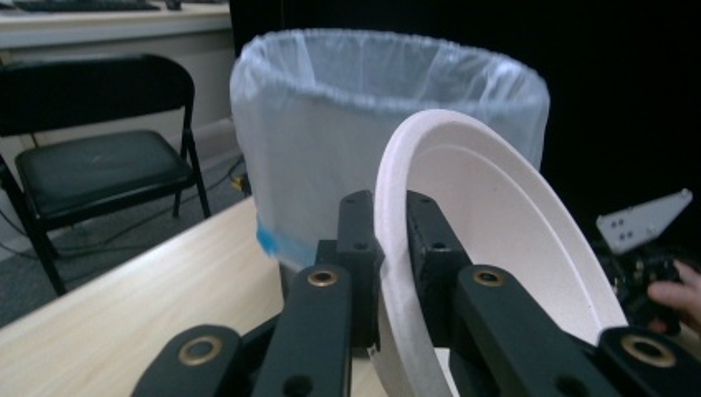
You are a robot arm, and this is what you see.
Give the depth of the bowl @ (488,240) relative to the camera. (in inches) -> 8.2
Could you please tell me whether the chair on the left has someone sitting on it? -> No, the chair is empty.
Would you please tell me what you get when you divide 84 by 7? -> Dividing 84 by 7 gives 12.
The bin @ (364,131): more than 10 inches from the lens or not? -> No
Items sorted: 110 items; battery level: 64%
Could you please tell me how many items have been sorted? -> So far, 110 items have been sorted.
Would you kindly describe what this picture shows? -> A black gripper holds a white bowl by its rim in front of a bin lined with a translucent bag, with a black chair to the left and part of a hand at the right edge.
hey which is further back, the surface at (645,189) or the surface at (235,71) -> surface at (645,189)
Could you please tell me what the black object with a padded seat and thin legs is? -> A folding chair.
